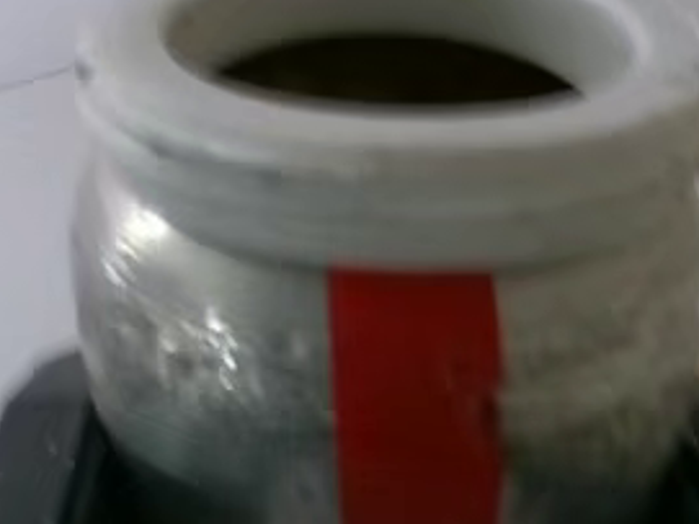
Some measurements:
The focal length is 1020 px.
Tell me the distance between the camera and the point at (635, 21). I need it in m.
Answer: 0.068
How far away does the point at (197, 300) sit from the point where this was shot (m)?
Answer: 0.060
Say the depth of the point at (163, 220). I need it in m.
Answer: 0.060
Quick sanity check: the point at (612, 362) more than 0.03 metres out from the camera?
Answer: Yep.
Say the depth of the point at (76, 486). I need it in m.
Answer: 0.064
